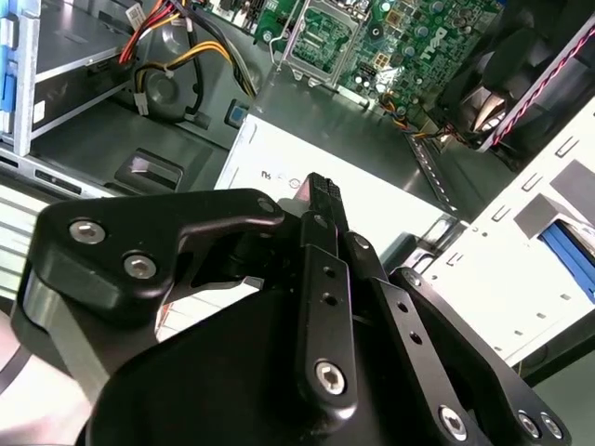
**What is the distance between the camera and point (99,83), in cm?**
27.1 cm

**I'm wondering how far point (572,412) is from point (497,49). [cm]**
208.2 cm

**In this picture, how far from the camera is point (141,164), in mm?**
217 mm

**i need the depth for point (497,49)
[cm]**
22.2 cm

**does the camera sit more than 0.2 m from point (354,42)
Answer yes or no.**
Yes

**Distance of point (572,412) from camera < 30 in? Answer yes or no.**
No

